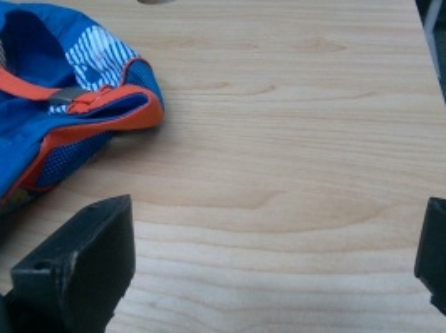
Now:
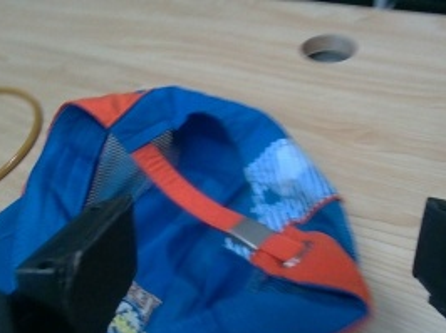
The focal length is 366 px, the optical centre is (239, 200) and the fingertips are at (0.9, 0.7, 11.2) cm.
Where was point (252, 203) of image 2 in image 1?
[76, 84]
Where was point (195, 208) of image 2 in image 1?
[21, 92]
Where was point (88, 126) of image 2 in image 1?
out of view
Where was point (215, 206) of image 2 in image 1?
[41, 89]
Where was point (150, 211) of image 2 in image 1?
out of view
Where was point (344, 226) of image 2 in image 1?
[152, 80]
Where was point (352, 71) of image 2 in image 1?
[179, 7]
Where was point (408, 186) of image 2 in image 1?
[216, 66]
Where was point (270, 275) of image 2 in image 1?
[82, 113]
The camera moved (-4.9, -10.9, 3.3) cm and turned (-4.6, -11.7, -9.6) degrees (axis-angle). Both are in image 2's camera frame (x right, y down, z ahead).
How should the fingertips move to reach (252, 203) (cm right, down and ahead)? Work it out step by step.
Match in image 1: (76, 84)
Lens distortion: small
Without the rotation = (76, 84) rotated by (4.6, 11.7, 9.6) degrees = (178, 40)
Disparity in y = 40 - 203 = -163 px
Pixels from centre = 40 - 200 = -160 px
Depth = (focal length × move down - pixels from centre × move ahead) / disparity = (366 × (-10.9) - (-160) × 3.3) / (-163) = (-3989.4 - (-528)) / (-163) = -3461.4 / (-163) = 21.2 cm
Right of the camera = (x - centre x) × depth / focal length = (252 - 239) × 21.2 / 366 = 0.8 cm
Down from the camera = (y - centre y) × depth / focal length = (203 - 200) × 21.2 / 366 = 0.2 cm
Offset = (right, down, depth) - fingertips = (0.8, 0.2, 21.2) - (0.9, 0.7, 11.2) = (-0.1, -0.5, 10.0) cm
Would the fingertips close on that exact spot? no
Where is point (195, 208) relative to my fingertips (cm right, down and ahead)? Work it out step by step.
Match in image 1: (21, 92)
Lens distortion: small
Without the rotation = (21, 92) rotated by (4.6, 11.7, 9.6) degrees = (129, 43)
Disparity in y = 43 - 208 = -165 px
Pixels from centre = 43 - 200 = -157 px
Depth = (focal length × move down - pixels from centre × move ahead) / disparity = (366 × (-10.9) - (-157) × 3.3) / (-165) = (-3989.4 - (-518.1)) / (-165) = -3471.3 / (-165) = 21.0 cm
Right of the camera = (x - centre x) × depth / focal length = (195 - 239) × 21.0 / 366 = -2.5 cm
Down from the camera = (y - centre y) × depth / focal length = (208 - 200) × 21.0 / 366 = 0.5 cm
Offset = (right, down, depth) - fingertips = (-2.5, 0.5, 21.0) - (0.9, 0.7, 11.2) = (-3.4, -0.2, 9.8) cm
Would the fingertips close on that exact spot? no
